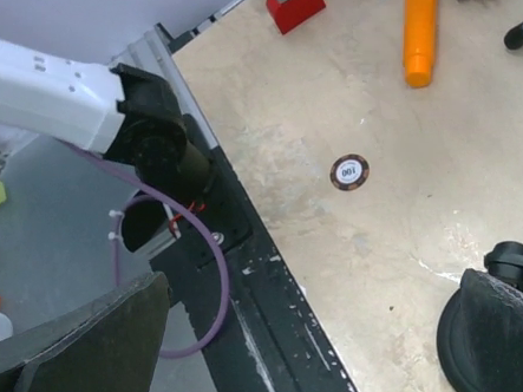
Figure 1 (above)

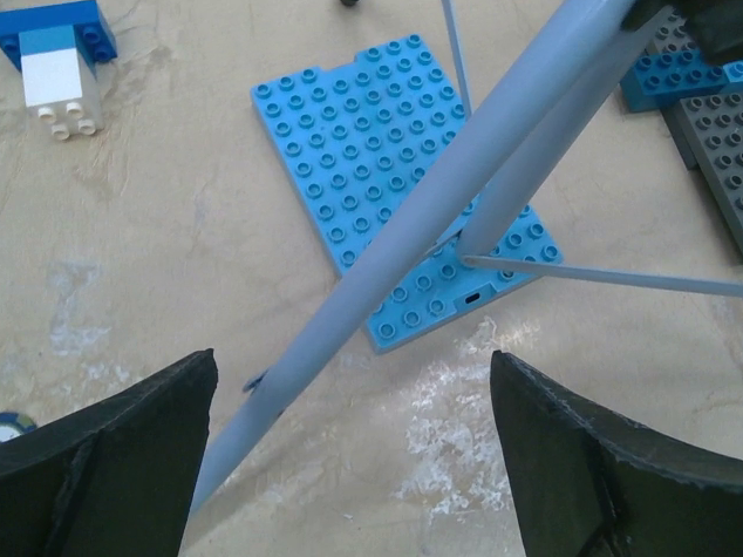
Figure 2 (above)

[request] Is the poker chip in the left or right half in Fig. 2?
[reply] Left
